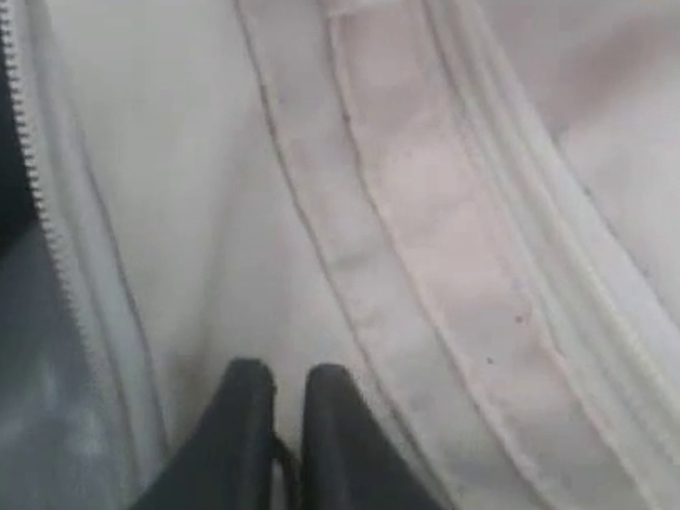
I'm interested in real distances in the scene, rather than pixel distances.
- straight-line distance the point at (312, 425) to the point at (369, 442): 0.8 centimetres.
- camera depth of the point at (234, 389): 10.6 centimetres.
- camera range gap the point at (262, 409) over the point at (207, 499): 2.0 centimetres.
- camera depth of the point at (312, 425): 10.0 centimetres.
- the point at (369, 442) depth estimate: 9.5 centimetres.
